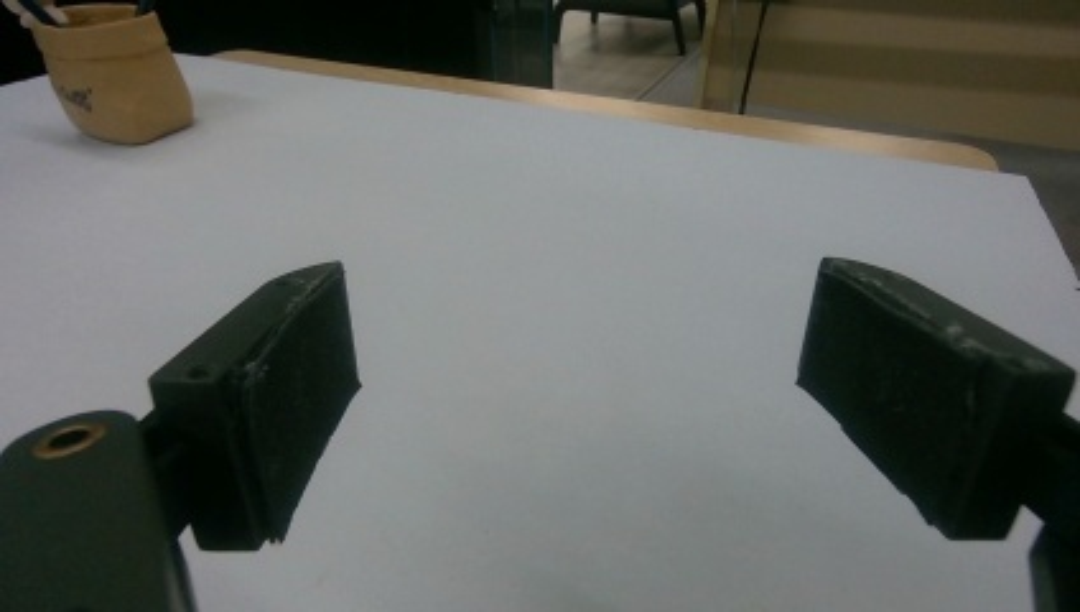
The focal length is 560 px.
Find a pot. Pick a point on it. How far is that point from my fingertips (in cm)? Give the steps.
Where the fingertips would meet: at (582, 338), depth ≈ 11.2 cm
Pot: at (113, 67), depth ≈ 36.0 cm
Forward = object depth - fingertip depth = 36.0 - 11.2 = 24.8 cm
Right of the fingertips ≈ -28.8 cm
Down from the fingertips ≈ -16.3 cm
Total distance = sqrt(forward^2 + right^2 + down^2) = sqrt(24.8^2 + (-28.8)^2 + (-16.3)^2) = 41.4 cm
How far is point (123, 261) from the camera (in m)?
0.274
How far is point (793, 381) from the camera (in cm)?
20.0
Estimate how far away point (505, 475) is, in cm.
17.3
